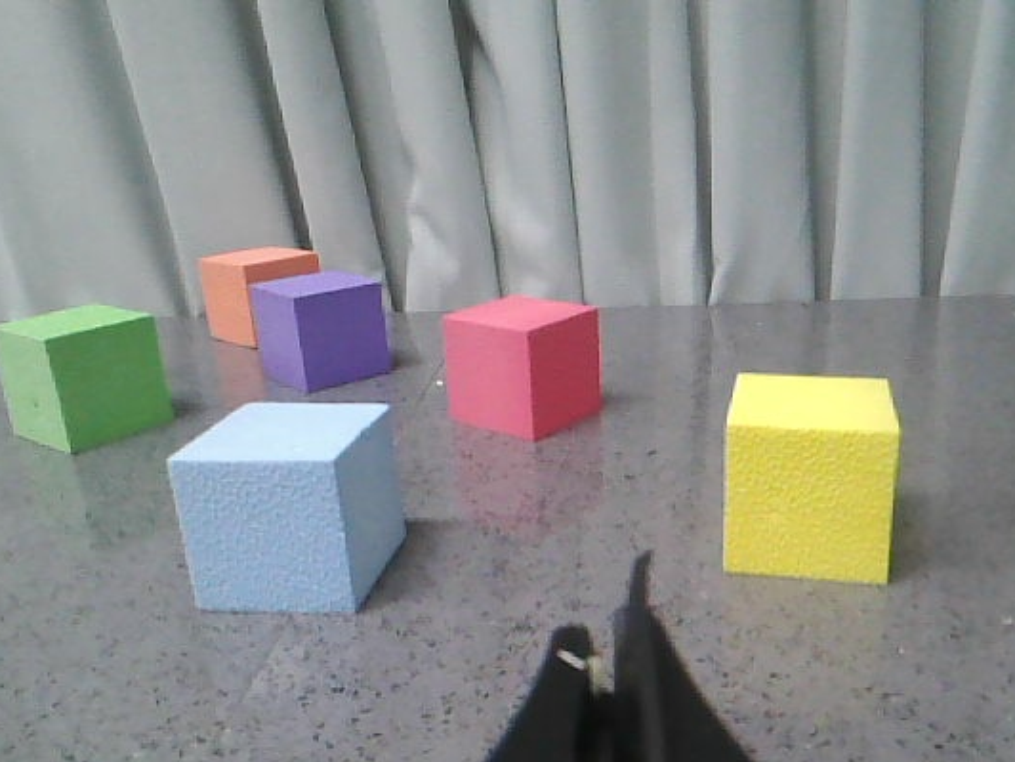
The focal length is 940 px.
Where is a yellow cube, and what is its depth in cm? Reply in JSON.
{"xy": [813, 440], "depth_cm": 32.9}
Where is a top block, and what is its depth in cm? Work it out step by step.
Pixel: (519, 352)
Edges: (447, 368), (600, 368)
Size in the image = 600 − 447 = 153 px
Actual size ≈ 8.4 cm
Distance from the camera = focal length × actual size / size in the image = 940 × 8.4 / 153 = 51.6 cm
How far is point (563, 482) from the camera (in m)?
0.441
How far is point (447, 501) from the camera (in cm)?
42.8
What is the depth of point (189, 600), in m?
0.353
